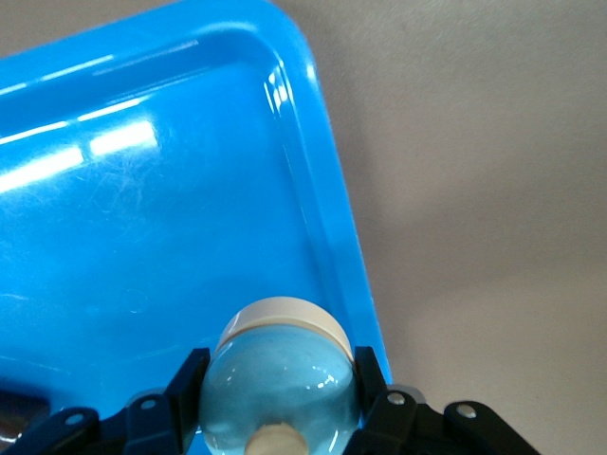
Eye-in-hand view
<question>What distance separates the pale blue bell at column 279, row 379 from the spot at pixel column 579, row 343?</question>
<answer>~211 millimetres</answer>
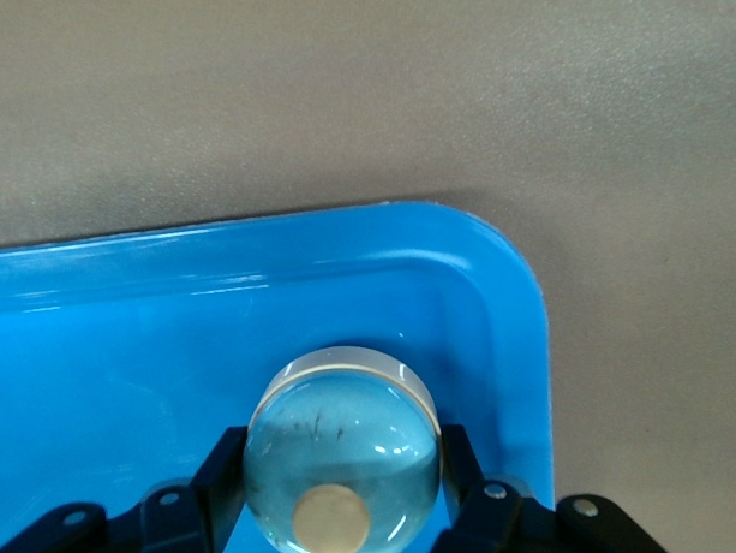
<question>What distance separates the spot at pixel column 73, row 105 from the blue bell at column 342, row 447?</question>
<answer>~135 millimetres</answer>
